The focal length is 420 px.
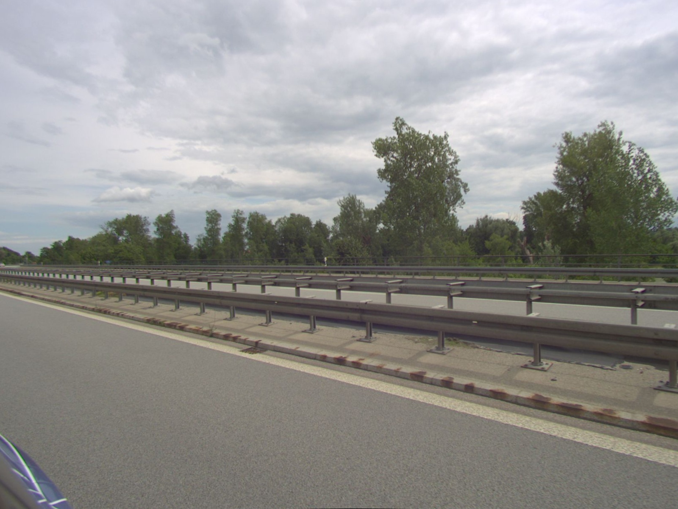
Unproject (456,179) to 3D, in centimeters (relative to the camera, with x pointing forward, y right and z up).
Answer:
(5550, 1566, 968)

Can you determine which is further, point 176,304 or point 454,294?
point 176,304

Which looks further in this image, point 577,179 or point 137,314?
point 577,179

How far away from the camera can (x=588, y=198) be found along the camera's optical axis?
56.4 meters

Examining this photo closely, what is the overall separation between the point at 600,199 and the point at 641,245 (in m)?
13.6

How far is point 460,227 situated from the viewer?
58.2m

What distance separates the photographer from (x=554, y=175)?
57381 millimetres

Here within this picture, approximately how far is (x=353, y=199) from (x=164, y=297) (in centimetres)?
4738

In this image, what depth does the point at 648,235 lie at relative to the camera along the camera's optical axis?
4173 centimetres

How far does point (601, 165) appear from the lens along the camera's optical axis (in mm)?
45260

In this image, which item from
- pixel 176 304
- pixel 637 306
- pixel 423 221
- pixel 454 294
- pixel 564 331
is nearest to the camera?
pixel 564 331

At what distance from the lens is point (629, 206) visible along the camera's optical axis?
47059 mm

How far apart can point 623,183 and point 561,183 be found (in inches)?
547

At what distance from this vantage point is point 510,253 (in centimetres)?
7726

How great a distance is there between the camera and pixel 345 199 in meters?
58.1

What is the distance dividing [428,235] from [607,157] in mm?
25911

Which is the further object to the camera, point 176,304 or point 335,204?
point 335,204

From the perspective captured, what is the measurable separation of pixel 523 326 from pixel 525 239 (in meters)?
53.7

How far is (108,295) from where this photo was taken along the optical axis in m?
15.8

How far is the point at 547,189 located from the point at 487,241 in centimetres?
1852

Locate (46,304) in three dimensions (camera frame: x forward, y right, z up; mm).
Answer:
(16008, -10659, -1778)

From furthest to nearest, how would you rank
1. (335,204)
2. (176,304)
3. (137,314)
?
(335,204)
(176,304)
(137,314)

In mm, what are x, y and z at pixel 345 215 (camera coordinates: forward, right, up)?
(57096, 1034, 5081)
